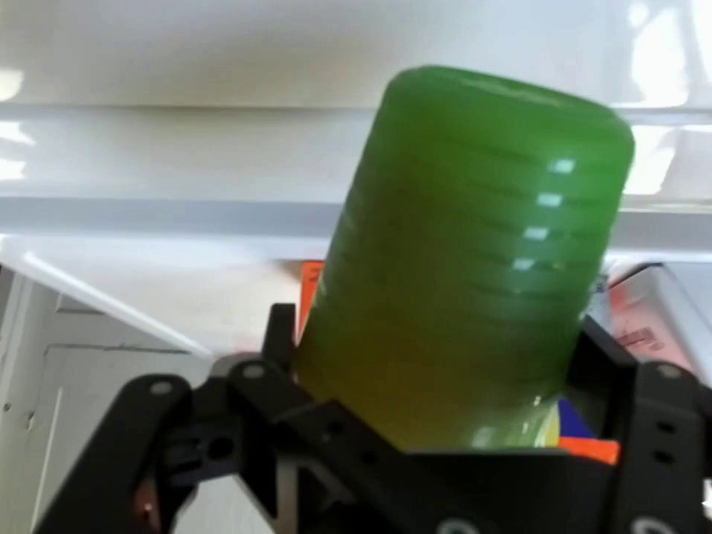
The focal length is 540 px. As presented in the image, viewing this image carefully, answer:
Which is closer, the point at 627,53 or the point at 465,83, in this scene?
the point at 465,83

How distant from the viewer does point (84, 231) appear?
14.82 inches

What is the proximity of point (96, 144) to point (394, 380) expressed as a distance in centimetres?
20.1

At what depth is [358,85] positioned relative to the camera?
0.204 meters

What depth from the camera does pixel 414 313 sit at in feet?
0.429

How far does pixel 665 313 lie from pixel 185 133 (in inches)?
12.54

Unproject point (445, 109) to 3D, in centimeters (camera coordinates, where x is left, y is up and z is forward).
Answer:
(-2.0, 3.5, 12.3)

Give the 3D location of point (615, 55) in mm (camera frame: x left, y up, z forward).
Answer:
(-85, 69, 185)

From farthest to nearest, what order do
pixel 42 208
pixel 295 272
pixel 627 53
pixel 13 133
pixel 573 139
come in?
pixel 295 272
pixel 42 208
pixel 13 133
pixel 627 53
pixel 573 139

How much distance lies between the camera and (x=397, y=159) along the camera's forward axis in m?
0.130

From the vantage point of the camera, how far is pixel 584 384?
0.473 ft

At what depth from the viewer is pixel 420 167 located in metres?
0.126

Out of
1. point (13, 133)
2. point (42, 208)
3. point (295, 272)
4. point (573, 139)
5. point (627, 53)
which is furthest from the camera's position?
point (295, 272)

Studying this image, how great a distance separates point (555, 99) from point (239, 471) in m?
0.110

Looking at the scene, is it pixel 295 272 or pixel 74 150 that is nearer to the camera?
pixel 74 150

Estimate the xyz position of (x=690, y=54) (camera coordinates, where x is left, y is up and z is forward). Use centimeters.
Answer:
(-10.8, 6.9, 18.4)

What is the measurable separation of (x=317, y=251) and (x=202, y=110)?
17.6 centimetres

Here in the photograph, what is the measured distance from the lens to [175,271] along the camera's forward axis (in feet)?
1.518

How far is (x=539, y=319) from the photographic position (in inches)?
5.22

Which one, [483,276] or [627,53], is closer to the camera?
[483,276]

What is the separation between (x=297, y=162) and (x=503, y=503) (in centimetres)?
20.4

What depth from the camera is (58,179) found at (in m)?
0.290

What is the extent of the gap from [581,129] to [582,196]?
1.5 cm
